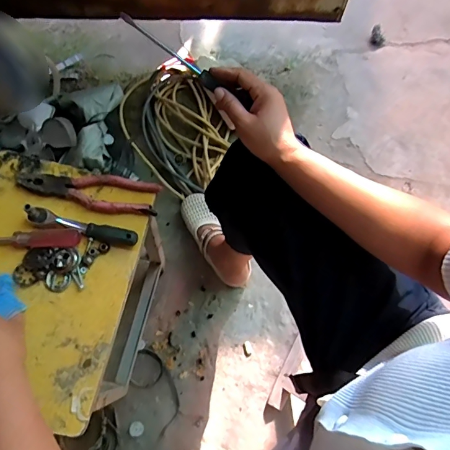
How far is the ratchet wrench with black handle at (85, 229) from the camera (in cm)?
53.4
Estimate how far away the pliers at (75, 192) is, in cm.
56.5
